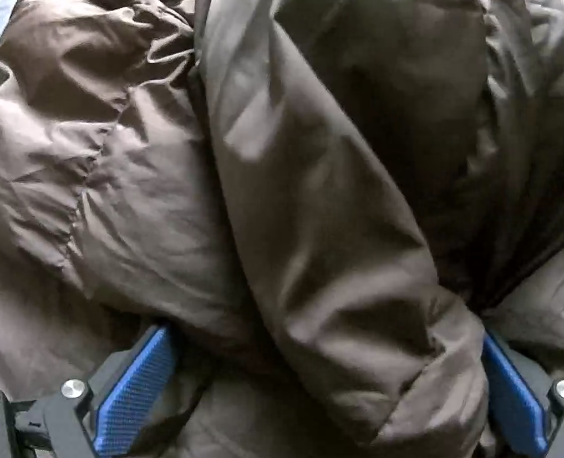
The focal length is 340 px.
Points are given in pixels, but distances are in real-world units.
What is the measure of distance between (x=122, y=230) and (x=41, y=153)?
47 mm

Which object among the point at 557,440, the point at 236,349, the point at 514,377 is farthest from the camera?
the point at 236,349

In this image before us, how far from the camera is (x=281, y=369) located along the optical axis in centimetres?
9.1

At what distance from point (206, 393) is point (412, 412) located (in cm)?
6.7

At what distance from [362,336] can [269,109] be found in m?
0.051

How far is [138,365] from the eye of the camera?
8.0 cm

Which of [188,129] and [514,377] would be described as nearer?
[514,377]

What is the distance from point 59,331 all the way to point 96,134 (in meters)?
0.072

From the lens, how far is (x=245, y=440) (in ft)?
0.288

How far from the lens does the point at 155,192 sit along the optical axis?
9.2 centimetres

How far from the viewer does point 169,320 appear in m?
0.096

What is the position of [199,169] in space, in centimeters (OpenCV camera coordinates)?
(-2.3, -1.6, 9.1)

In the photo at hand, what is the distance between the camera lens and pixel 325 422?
0.084m

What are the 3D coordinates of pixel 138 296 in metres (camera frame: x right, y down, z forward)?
(-0.042, 0.020, 0.092)

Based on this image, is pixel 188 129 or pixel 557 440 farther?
pixel 188 129

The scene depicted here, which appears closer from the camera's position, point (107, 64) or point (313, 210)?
point (313, 210)

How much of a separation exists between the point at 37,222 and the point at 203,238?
6.4 cm

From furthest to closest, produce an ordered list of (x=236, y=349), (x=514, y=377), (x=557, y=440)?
1. (x=236, y=349)
2. (x=514, y=377)
3. (x=557, y=440)

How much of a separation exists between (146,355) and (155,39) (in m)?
0.108

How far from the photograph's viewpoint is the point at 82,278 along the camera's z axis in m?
0.097

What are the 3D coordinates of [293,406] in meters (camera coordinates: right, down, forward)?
(0.002, 0.051, 0.088)

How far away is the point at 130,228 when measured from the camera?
92 mm

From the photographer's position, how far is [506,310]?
0.291 ft
